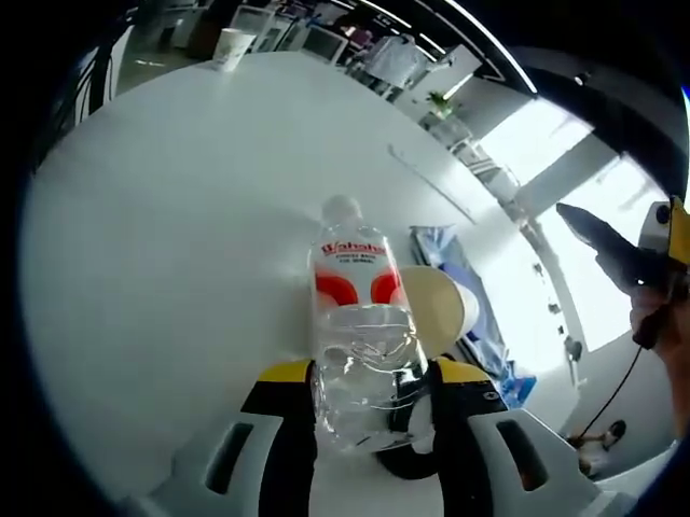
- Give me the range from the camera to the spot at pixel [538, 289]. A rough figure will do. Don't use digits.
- seven hundred ninety-six millimetres
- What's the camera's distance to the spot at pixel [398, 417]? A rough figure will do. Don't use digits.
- eighty-three millimetres
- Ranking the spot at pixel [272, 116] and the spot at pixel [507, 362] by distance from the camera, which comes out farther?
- the spot at pixel [507, 362]
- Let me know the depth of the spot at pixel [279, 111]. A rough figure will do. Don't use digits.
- two hundred sixty-one millimetres
